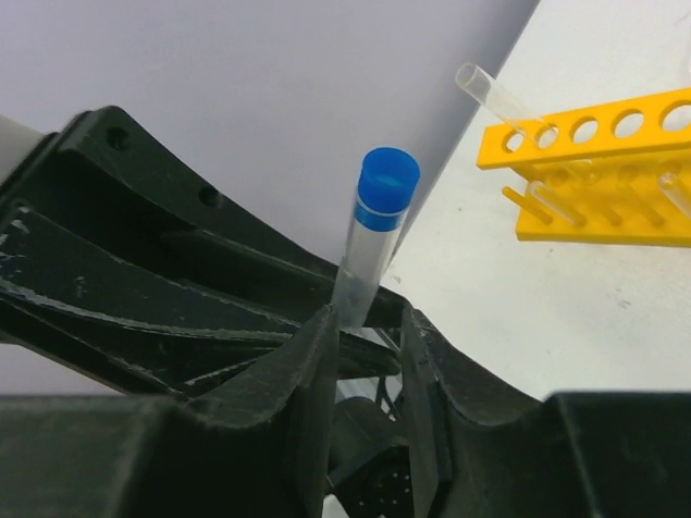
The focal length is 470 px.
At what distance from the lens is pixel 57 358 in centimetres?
15.6

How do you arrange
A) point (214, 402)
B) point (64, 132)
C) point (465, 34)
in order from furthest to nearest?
point (465, 34)
point (64, 132)
point (214, 402)

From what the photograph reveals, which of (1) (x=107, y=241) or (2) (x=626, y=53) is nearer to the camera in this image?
(1) (x=107, y=241)

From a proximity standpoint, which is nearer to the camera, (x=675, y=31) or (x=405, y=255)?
(x=675, y=31)

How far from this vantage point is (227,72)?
0.49 metres

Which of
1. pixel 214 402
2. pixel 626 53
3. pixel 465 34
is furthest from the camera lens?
pixel 465 34

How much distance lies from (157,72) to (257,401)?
47.1 cm

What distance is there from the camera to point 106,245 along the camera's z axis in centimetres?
15.2

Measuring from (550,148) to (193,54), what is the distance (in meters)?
0.35

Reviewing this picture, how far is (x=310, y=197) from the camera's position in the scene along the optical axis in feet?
1.93

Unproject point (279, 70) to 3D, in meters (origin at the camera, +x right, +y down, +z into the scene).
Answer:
(-0.070, -0.202, 0.510)

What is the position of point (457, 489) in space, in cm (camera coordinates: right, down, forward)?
(1.4, 3.0, 6.0)

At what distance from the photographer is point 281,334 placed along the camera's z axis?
149 millimetres

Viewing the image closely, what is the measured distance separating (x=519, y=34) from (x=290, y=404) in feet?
2.19

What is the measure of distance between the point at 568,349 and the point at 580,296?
0.153 ft

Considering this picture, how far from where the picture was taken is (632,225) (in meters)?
0.36

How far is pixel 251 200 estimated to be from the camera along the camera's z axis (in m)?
0.56

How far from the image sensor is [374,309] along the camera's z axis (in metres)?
0.16

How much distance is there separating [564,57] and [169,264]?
490 mm

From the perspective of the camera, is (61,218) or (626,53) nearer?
(61,218)

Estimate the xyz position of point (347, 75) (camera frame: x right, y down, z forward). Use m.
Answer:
(0.003, -0.211, 0.543)

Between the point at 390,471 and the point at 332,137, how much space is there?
1.241 feet

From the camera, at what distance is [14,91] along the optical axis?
0.43m
